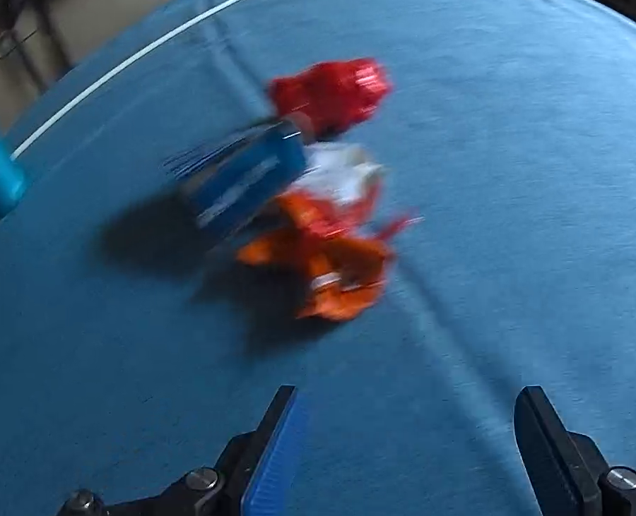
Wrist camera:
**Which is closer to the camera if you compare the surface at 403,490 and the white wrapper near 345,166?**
the surface at 403,490

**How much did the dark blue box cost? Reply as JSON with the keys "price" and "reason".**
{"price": null, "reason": "The photo doesn't show what the box cost."}

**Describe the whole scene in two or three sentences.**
A small cluster of blurry items, including a dark blue box and crumpled red, white and orange pieces that look like wrappers, sits on a round blue surface with a pale line near its rim. Two black gripper fingers reach in from the bottom of the view. Part of a teal object shows at the left edge.

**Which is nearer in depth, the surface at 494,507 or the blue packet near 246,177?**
the surface at 494,507

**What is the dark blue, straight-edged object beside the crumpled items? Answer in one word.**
Box

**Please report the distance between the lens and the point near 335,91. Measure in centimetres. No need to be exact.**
26 cm

